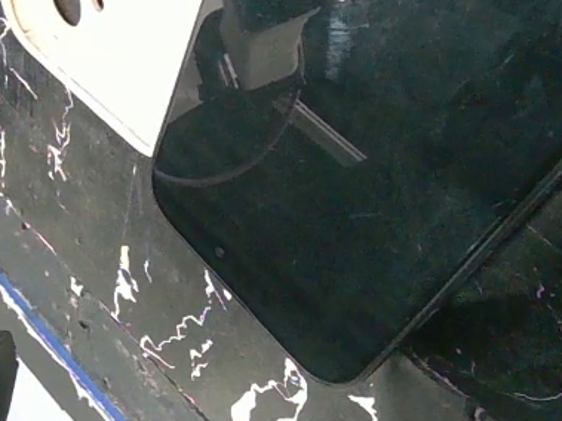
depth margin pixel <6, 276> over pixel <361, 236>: 18.6 cm.
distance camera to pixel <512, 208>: 11.2 cm.
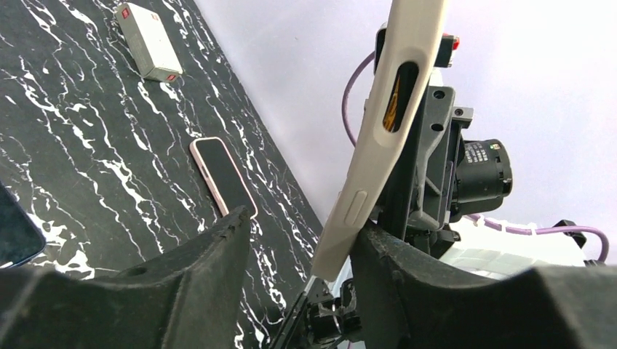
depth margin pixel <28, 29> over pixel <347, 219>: 23.9 cm.
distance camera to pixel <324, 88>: 69.4 cm.
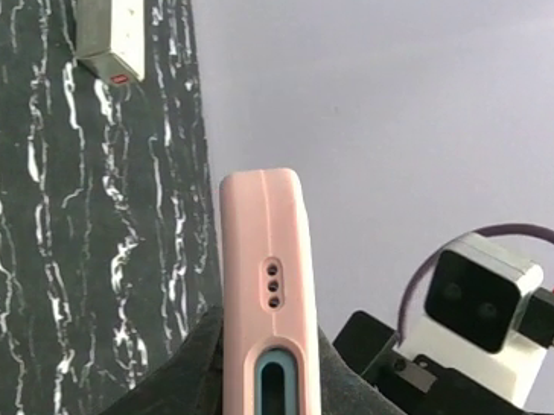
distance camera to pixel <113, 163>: 55.6 cm.
